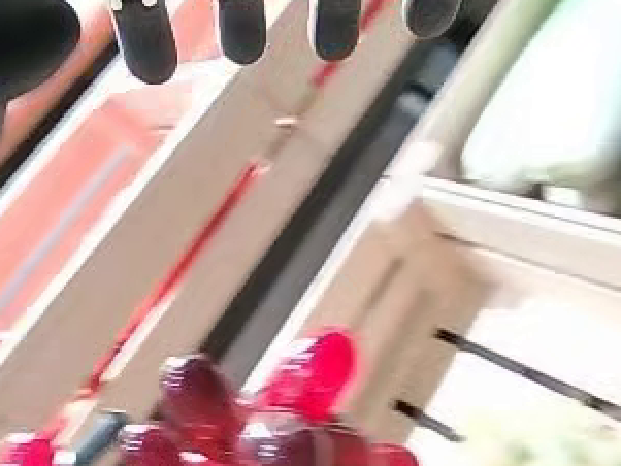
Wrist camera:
| range to the spot at column 518, row 262 (cm) | 51.5 |
| lens-to-spot at column 341, row 281 distance (cm) | 50.0 |
| distance the spot at column 514, row 454 to the spot at column 263, row 188 (cm) | 28.2 |
| the spot at column 562, row 46 depth from viewpoint (cm) | 53.1 |
| camera-to-spot at column 514, row 454 distance (cm) | 50.6 |
| the spot at column 217, row 291 depth (from camera) (cm) | 49.9 |
| distance camera to the spot at column 263, row 188 (cm) | 51.4 |
